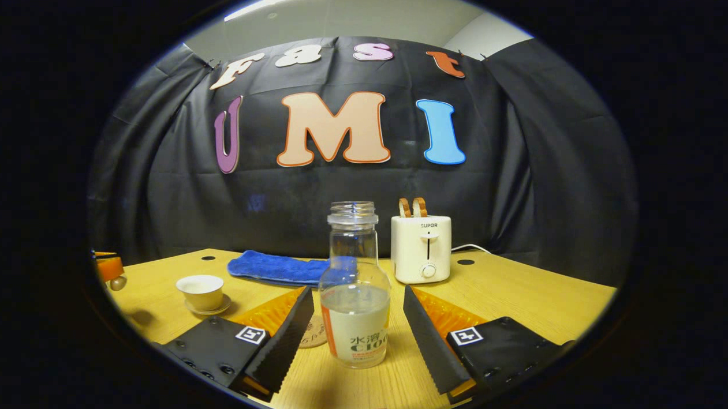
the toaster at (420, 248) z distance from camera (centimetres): 35.6
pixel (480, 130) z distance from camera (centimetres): 58.8
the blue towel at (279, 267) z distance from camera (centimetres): 37.7
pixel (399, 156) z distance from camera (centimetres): 57.7
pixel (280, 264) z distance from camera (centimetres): 39.8
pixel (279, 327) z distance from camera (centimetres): 7.7
